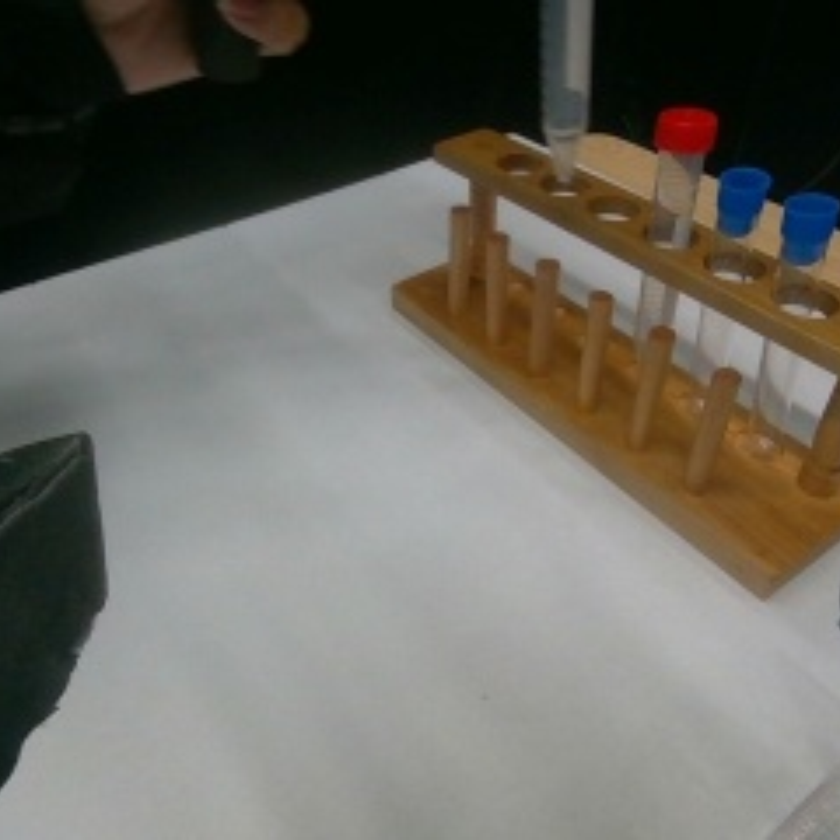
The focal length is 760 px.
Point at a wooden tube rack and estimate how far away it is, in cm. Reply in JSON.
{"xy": [757, 509], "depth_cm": 28.8}
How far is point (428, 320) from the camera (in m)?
0.398
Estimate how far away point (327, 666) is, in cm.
26.2
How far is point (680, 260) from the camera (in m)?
0.291
